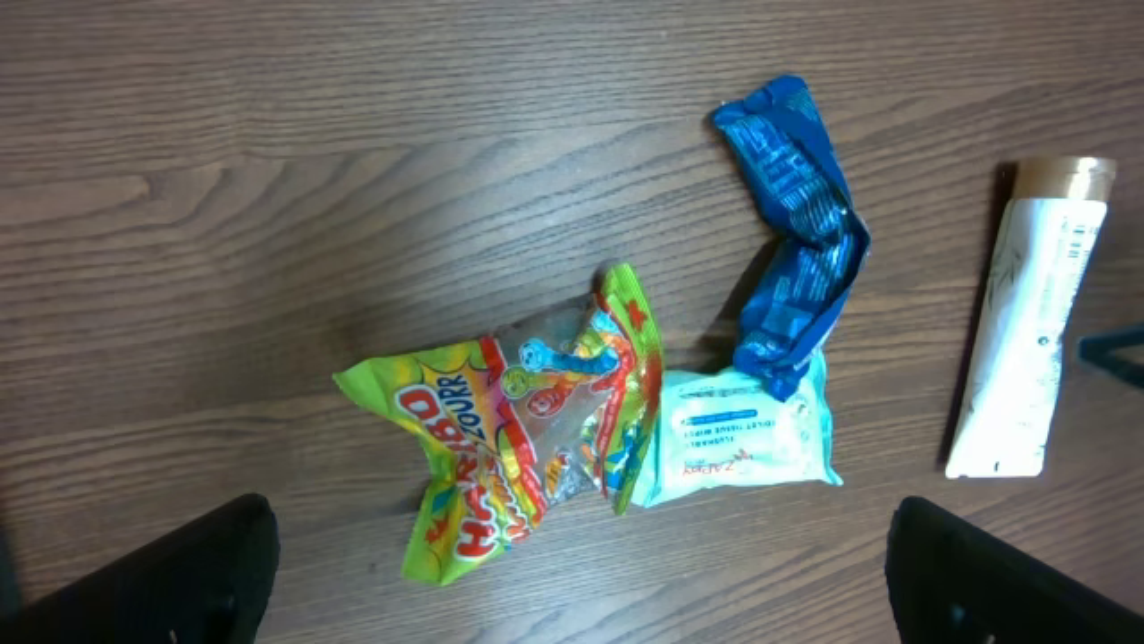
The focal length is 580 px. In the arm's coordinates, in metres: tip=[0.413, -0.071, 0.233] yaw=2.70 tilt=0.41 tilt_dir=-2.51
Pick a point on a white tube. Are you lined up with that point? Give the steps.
White tube: at (1055, 211)
Spot straight below the gripper: (492, 349)
Offset right in the picture: about 0.341 m
Offset up in the picture: about 0.077 m
Picture right, in the arm's axes = (cos(yaw), sin(yaw)) = (cos(2.70), sin(2.70)) = (-0.904, 0.427)
Picture up, in the arm's axes = (-sin(yaw), cos(yaw)) = (-0.427, -0.904)
Move = offset right * picture right + offset up * picture up = 0.341 * (-0.904, 0.427) + 0.077 * (-0.427, -0.904) = (-0.341, 0.076) m
Target = tip + move = (0.413, -0.071) + (-0.341, 0.076) = (0.072, 0.005) m
Distance to move = sqrt((-0.341)^2 + 0.076^2) = 0.349 m
Lined up (within 0.02 m)? 0.349 >= 0.02, so no
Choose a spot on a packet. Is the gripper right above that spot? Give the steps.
Packet: at (737, 439)
Spot straight below the gripper: (492, 349)
Offset right in the picture: about 0.139 m
Offset up in the picture: about -0.056 m
Picture right, in the arm's axes = (cos(yaw), sin(yaw)) = (cos(2.70), sin(2.70)) = (-0.904, 0.427)
Picture up, in the arm's axes = (-sin(yaw), cos(yaw)) = (-0.427, -0.904)
Move = offset right * picture right + offset up * picture up = 0.139 * (-0.904, 0.427) + (-0.056) * (-0.427, -0.904) = (-0.102, 0.110) m
Target = tip + move = (0.413, -0.071) + (-0.102, 0.110) = (0.311, 0.039) m
Distance to move = sqrt((-0.102)^2 + 0.110^2) = 0.150 m
Lined up (within 0.02 m)? 0.150 >= 0.02, so no
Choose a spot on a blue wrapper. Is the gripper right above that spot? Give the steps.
Blue wrapper: at (773, 126)
Spot straight below the gripper: (492, 349)
Offset right in the picture: about 0.154 m
Offset up in the picture: about 0.119 m
Picture right, in the arm's axes = (cos(yaw), sin(yaw)) = (cos(2.70), sin(2.70)) = (-0.904, 0.427)
Picture up, in the arm's axes = (-sin(yaw), cos(yaw)) = (-0.427, -0.904)
Move = offset right * picture right + offset up * picture up = 0.154 * (-0.904, 0.427) + 0.119 * (-0.427, -0.904) = (-0.190, -0.042) m
Target = tip + move = (0.413, -0.071) + (-0.190, -0.042) = (0.223, -0.113) m
Distance to move = sqrt((-0.190)^2 + (-0.042)^2) = 0.195 m
Lined up (within 0.02 m)? 0.195 >= 0.02, so no
